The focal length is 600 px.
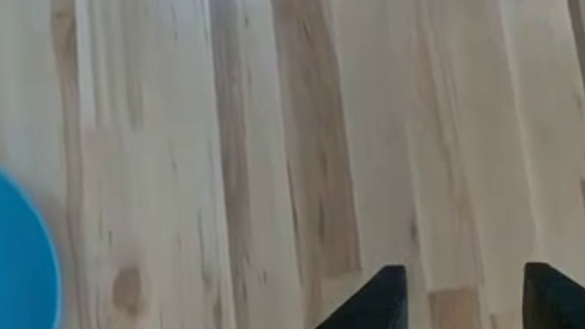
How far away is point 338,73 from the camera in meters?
0.449

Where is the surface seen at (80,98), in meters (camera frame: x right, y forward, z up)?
(-0.139, 0.440, 0.044)

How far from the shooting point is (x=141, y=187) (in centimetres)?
42.8

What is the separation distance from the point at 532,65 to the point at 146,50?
290mm

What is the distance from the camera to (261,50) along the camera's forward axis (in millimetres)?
451

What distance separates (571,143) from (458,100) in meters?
0.098

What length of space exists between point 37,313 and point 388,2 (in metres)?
0.320

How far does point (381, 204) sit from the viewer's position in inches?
16.90

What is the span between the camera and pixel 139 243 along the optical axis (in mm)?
420

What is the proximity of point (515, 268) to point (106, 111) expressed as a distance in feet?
1.018

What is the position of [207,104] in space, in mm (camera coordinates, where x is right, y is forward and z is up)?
(-57, 442, 42)

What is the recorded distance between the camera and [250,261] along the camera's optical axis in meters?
0.419

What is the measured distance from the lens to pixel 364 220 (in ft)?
1.400

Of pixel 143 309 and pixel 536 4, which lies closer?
pixel 143 309

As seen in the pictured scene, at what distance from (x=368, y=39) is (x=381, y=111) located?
0.188 feet

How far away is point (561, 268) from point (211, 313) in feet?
0.841

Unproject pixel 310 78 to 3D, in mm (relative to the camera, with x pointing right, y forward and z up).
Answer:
(15, 448, 63)

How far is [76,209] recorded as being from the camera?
0.423m

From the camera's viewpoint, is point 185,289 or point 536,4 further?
point 536,4

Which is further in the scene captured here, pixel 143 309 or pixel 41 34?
pixel 41 34

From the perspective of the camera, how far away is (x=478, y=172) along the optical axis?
43.6 centimetres
